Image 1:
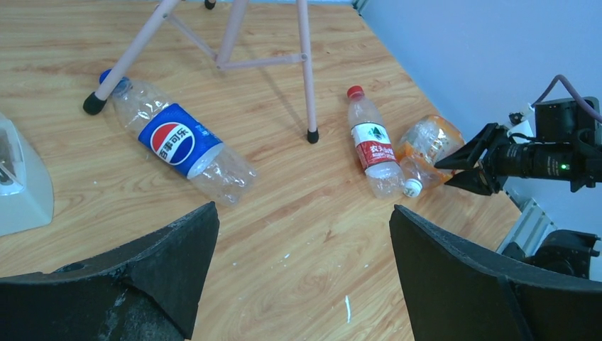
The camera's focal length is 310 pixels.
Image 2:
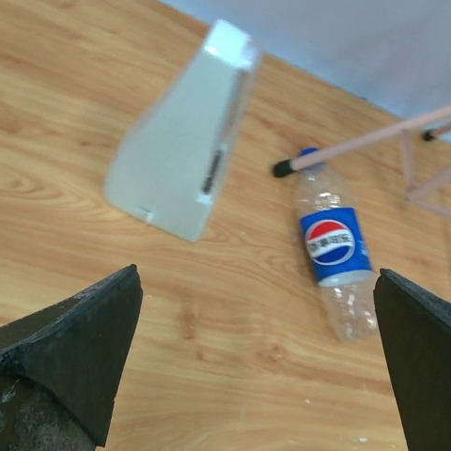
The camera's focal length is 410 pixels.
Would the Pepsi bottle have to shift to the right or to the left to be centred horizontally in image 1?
right

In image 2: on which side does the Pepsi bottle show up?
right

